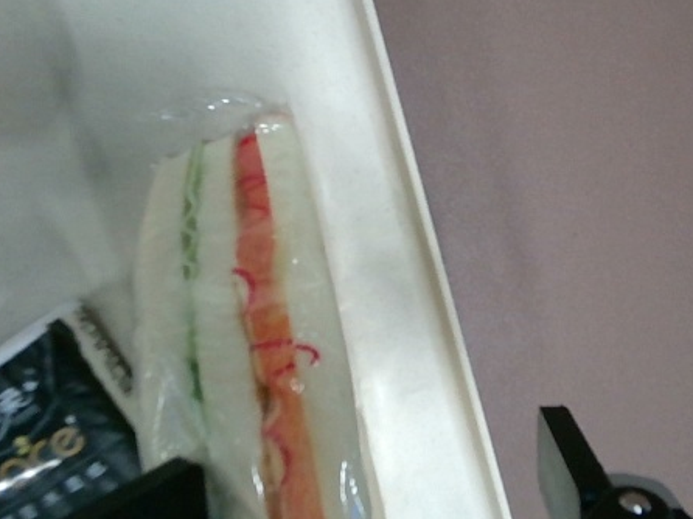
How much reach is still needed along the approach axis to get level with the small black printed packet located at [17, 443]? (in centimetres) 1.1 centimeters
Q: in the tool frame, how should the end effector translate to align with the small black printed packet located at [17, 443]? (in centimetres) 10.2 centimeters left, then 1.5 centimeters down
